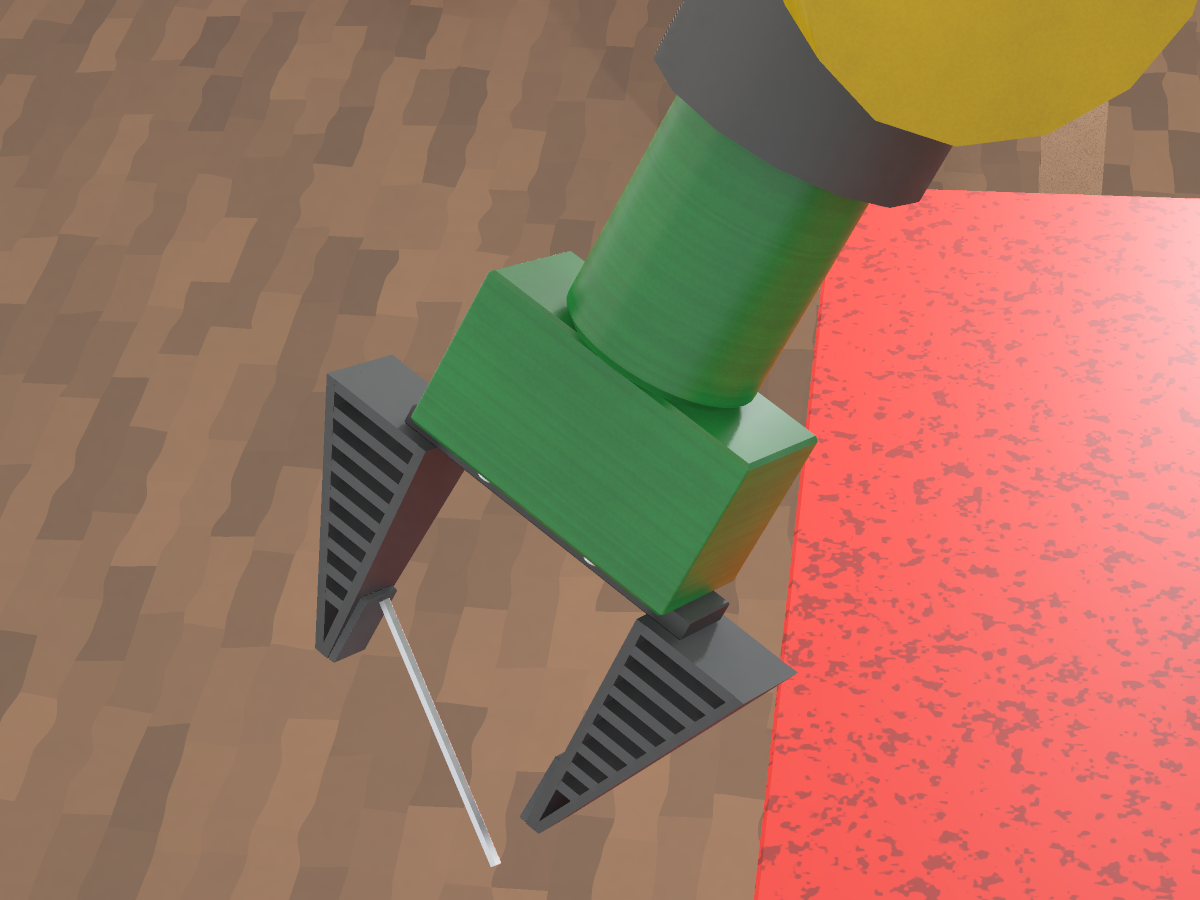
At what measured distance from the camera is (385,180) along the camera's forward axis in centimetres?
345.1

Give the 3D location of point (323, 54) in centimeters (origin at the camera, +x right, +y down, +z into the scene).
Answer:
(-33.3, -47.6, 370.8)

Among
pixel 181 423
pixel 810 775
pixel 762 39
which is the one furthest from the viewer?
pixel 181 423

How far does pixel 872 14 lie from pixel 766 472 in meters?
0.127

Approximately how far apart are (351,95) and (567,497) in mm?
2929

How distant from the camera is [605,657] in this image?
8.969ft

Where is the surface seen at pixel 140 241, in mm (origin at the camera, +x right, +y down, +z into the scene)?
(-501, -227, 3355)

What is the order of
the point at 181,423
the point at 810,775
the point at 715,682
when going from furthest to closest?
the point at 181,423 → the point at 810,775 → the point at 715,682

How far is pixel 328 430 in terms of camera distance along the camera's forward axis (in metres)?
0.773

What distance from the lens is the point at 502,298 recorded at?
2.412 ft

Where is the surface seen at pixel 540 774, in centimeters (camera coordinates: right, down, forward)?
(-5.0, 27.5, 260.5)

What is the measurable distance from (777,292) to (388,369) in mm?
124

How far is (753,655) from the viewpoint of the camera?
75.1 cm

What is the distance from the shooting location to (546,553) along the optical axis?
9.396 feet

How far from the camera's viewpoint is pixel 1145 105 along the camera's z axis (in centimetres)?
354.7

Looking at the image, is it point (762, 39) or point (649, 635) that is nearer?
point (762, 39)

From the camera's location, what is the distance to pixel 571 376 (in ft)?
2.395

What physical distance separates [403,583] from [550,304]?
2.110m

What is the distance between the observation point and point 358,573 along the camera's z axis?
2.562ft

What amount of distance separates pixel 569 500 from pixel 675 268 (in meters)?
0.067

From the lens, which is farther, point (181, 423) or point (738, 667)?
point (181, 423)

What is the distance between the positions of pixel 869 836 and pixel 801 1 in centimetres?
71.3

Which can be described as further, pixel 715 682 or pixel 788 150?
pixel 715 682
